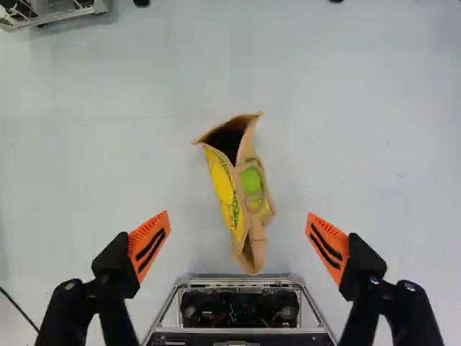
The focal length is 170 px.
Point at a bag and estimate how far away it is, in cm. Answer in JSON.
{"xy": [239, 196], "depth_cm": 51.3}
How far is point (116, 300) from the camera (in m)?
0.09
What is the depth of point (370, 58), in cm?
75.6
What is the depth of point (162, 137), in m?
0.78
